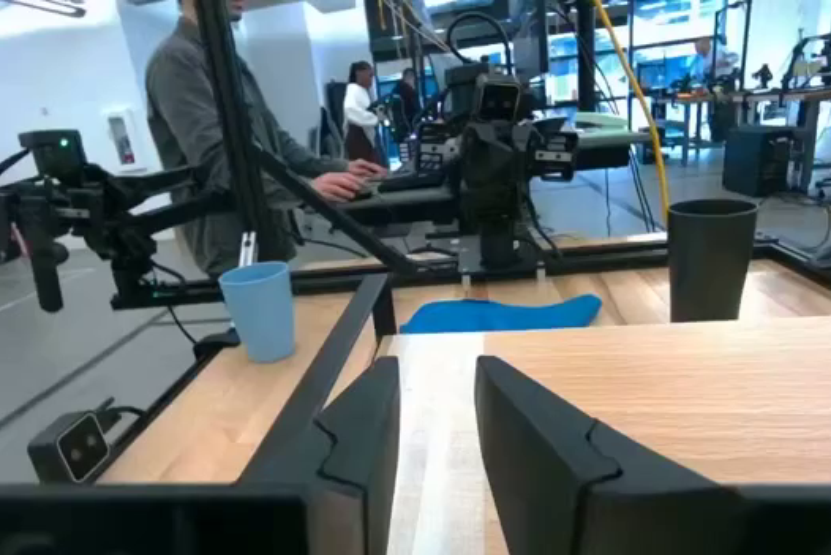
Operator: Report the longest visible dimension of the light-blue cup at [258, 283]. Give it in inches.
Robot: 4.7 inches.
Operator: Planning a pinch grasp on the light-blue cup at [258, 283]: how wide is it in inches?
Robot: 2.7 inches.
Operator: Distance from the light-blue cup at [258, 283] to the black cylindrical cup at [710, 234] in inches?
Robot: 18.0 inches.
